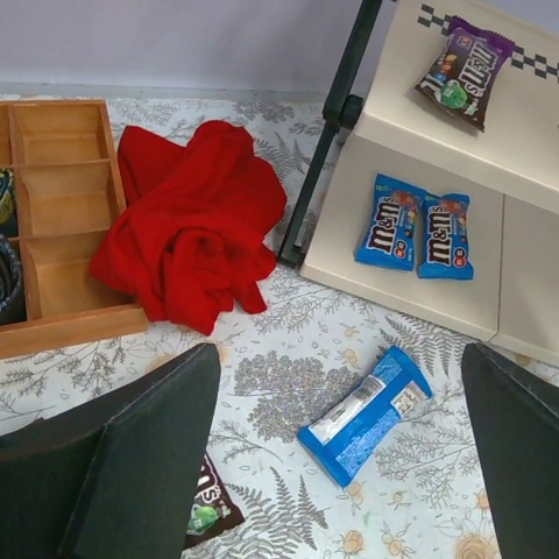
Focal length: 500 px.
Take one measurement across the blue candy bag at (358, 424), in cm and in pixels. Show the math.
Physical span ≈ 13.6 cm
Opposite edges: (319, 461), (419, 370)
Span in pixels = √((419 − 319)² + (461 − 370)²) = 135 px
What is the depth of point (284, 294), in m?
0.536
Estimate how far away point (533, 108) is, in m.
0.436
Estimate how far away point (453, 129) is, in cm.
38.2
